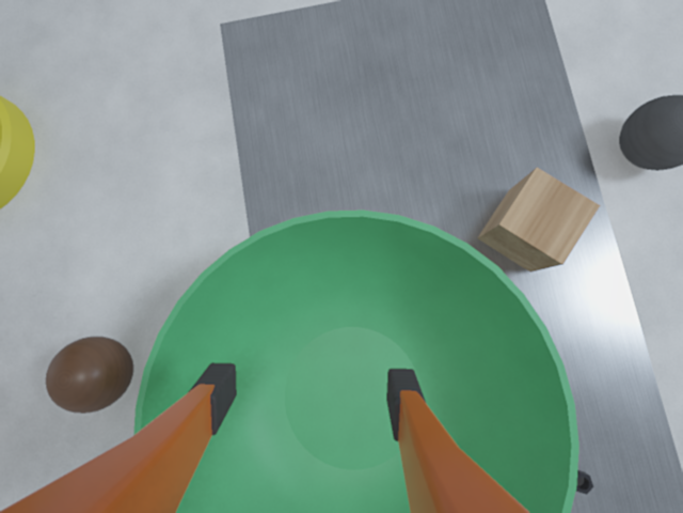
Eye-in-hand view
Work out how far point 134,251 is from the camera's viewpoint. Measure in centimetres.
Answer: approximately 23.5 centimetres
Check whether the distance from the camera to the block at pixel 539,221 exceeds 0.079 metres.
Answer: yes
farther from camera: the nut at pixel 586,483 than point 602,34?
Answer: no
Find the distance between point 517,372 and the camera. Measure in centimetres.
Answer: approximately 17.7 centimetres
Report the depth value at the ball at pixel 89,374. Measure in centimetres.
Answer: approximately 18.8 centimetres
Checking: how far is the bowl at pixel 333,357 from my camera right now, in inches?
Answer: approximately 8.5 inches
